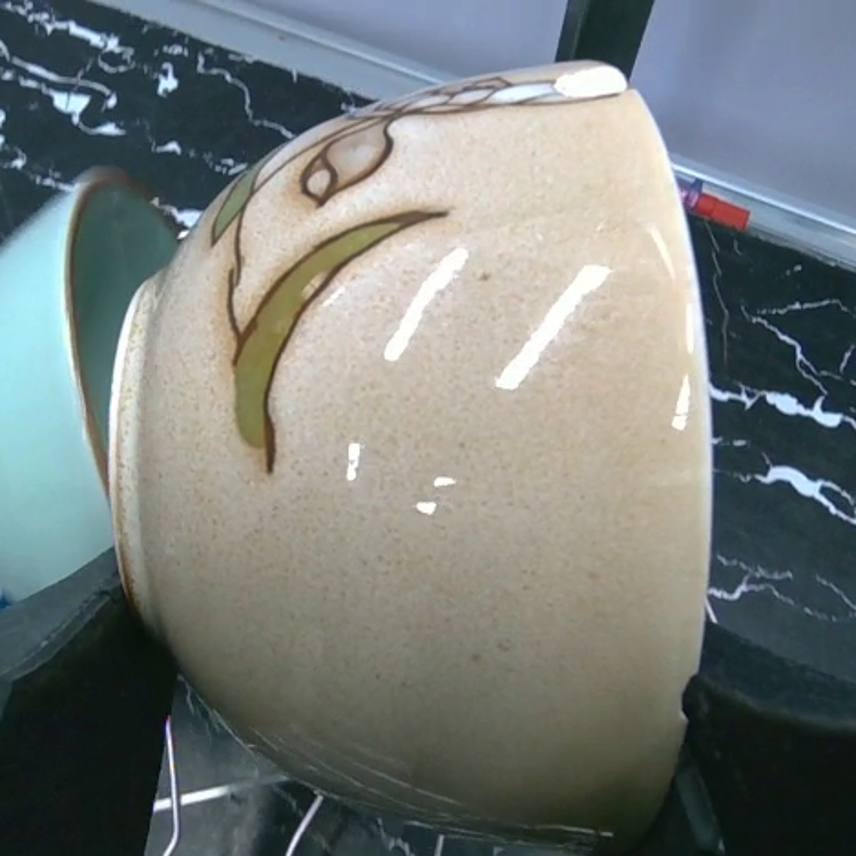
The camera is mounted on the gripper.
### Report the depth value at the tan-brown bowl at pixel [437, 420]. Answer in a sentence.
The tan-brown bowl at pixel [437, 420] lies at roughly 7.4 cm from the camera.

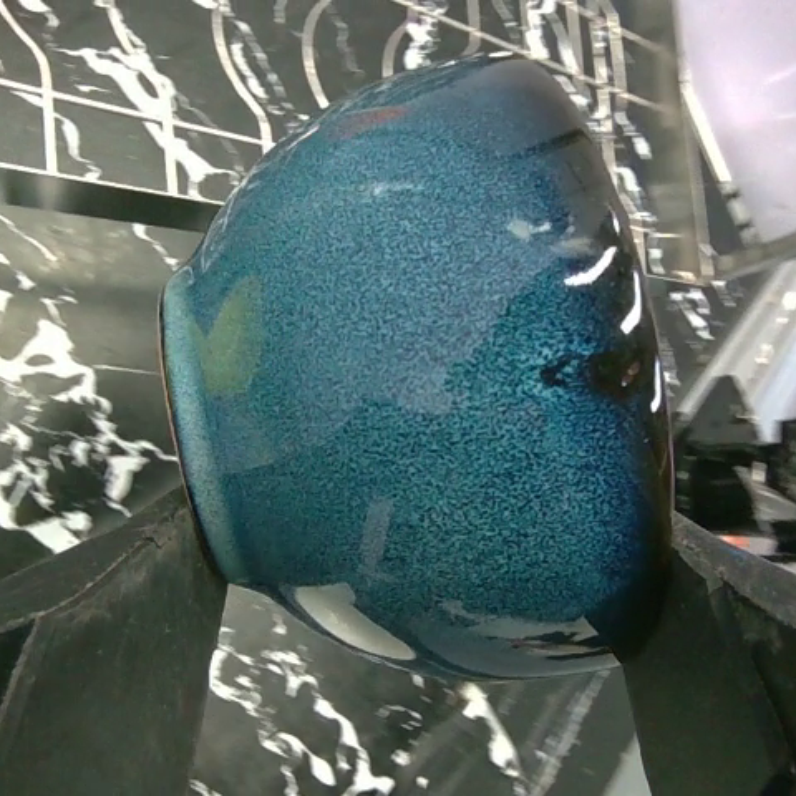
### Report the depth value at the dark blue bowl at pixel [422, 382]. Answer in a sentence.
The dark blue bowl at pixel [422, 382] lies at roughly 9.4 cm from the camera.

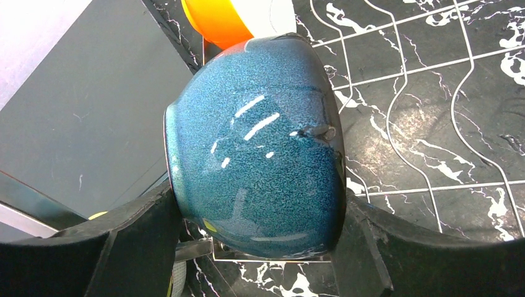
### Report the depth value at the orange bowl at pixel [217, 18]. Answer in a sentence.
The orange bowl at pixel [217, 18] lies at roughly 17.6 cm from the camera.

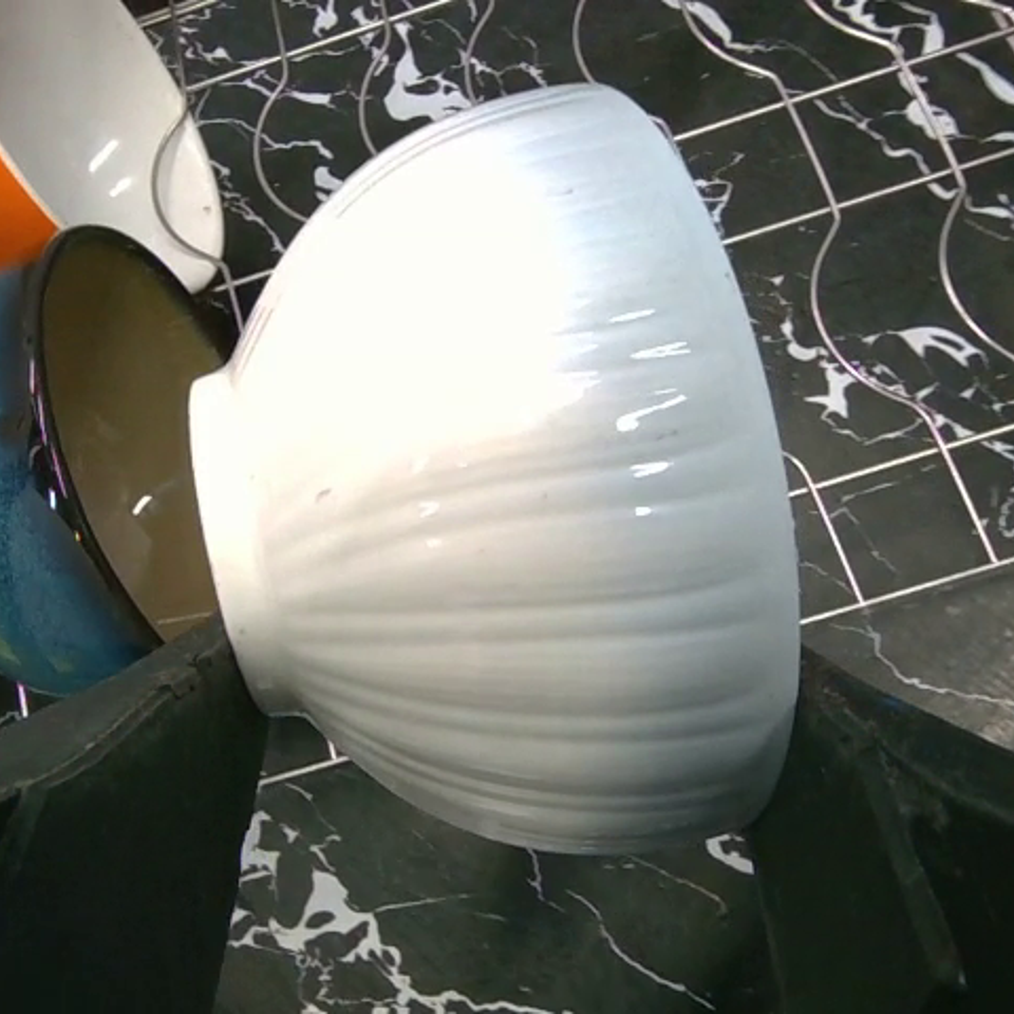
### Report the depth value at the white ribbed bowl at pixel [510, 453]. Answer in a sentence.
The white ribbed bowl at pixel [510, 453] lies at roughly 9.5 cm from the camera.

